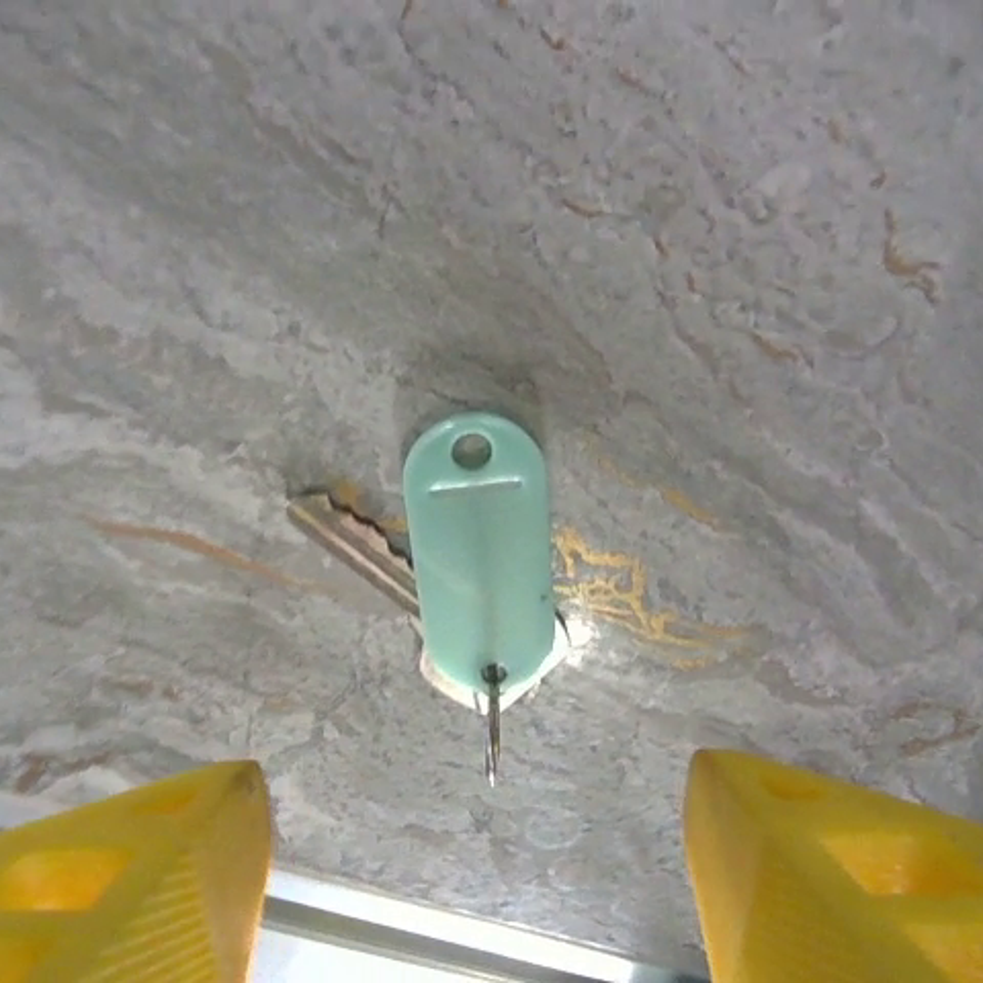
Query: How far forward must the end effector still travel before its fingertips draw level with the mint-headed key seen at [478, 549]? [meters] Reply in plain English.
Result: In the gripper's forward direction, the gap from the tips to the mint-headed key seen at [478, 549] measures 0.041 m.
Query: Based on the wrist camera, what up or down move of the end effector aligns it with the mint-headed key seen at [478, 549]? [meters] Reply in plain English.
Result: According to the wrist camera, the mint-headed key seen at [478, 549] sits relative to the claw's center line at 0.010 m up.
